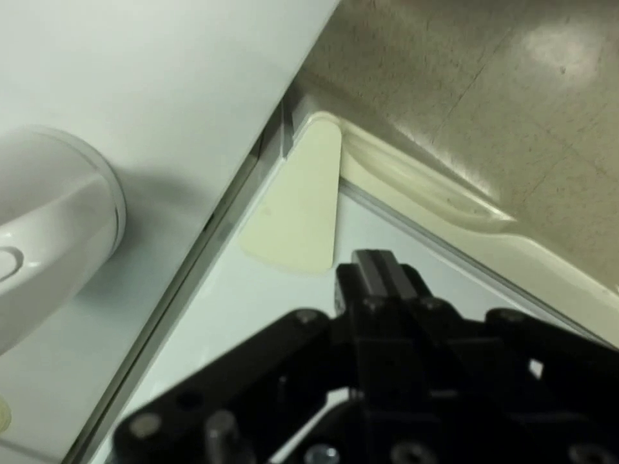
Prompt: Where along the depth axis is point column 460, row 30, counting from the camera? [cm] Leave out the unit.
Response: 127

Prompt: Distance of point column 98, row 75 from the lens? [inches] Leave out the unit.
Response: 18

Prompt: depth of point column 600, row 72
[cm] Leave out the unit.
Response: 133

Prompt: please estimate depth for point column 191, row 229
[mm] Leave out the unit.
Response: 514

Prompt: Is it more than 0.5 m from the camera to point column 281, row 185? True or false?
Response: False

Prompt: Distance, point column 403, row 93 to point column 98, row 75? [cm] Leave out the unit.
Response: 102

